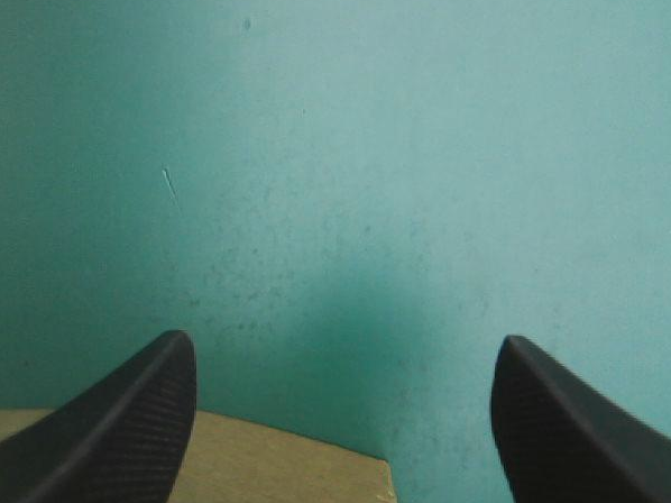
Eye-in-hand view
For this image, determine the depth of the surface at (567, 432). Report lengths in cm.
8.9 cm

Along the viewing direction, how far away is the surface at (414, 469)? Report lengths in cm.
26.8 cm

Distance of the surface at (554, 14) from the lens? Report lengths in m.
0.283 m

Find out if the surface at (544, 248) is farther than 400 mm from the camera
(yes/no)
No

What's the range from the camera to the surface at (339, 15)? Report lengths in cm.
28.6 cm

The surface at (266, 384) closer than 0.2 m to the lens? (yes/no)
No

